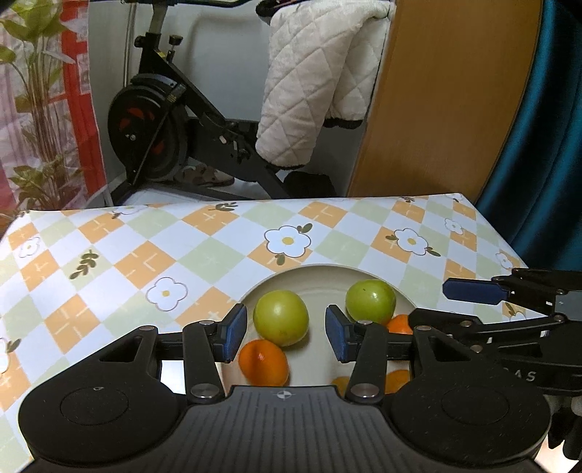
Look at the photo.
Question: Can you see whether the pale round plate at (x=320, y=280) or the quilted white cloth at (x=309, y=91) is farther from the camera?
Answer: The quilted white cloth is the more distant one.

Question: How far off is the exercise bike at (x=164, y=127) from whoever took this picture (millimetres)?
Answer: Close to 948 mm.

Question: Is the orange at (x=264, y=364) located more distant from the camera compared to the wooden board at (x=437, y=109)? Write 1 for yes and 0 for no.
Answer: 0

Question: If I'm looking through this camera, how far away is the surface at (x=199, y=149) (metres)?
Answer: It's about 1.05 m away.

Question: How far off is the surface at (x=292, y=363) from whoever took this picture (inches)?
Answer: Roughly 9 in from the viewpoint.

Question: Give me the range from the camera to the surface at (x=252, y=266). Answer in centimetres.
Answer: About 30 cm.

